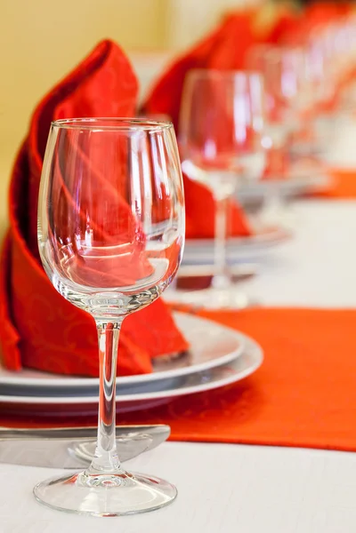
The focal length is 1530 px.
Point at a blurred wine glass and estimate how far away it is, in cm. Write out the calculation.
Pixel: (222, 155)
Edge pixels: (220, 306), (223, 71)
Apparent size = √((223 − 220)² + (306 − 71)²) = 235 px
Real size ≈ 19.0 cm
Depth = focal length × real size ÷ apparent size = 1530 × 19.0 ÷ 235 = 123.7 cm
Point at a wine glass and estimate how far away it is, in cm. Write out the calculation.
Pixel: (109, 270)
Edge pixels: (106, 515), (114, 118)
Apparent size = √((114 − 106)² + (515 − 118)²) = 397 px
Real size ≈ 20.0 cm
Depth = focal length × real size ÷ apparent size = 1530 × 20.0 ÷ 397 = 77.1 cm
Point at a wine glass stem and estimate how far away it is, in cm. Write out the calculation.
Pixel: (107, 400)
Edge pixels: (103, 473), (109, 323)
Apparent size = √((109 − 103)² + (473 − 323)²) = 150 px
Real size ≈ 7.7 cm
Depth = focal length × real size ÷ apparent size = 1530 × 7.7 ÷ 150 = 78.5 cm
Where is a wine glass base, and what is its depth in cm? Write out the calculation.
Pixel: (105, 494)
Edge pixels: (34, 494), (176, 494)
Apparent size = 176 − 34 = 142 px
Real size ≈ 7.3 cm
Depth = focal length × real size ÷ apparent size = 1530 × 7.3 ÷ 142 = 78.7 cm
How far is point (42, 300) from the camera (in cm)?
91.6
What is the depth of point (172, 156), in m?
0.771
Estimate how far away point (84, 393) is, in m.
0.882
